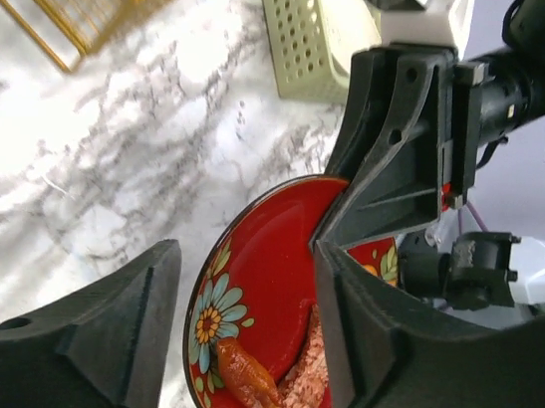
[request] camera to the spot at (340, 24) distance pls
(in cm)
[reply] That's 51.1 centimeters.
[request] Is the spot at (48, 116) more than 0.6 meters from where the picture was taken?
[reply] No
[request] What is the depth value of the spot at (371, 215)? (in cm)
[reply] Roughly 23.6 centimeters.
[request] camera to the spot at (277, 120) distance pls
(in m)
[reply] Somewhere near 0.435 meters.
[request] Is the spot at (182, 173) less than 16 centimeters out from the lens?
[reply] No
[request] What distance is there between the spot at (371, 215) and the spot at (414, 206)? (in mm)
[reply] Roughly 32 millimeters in a straight line.
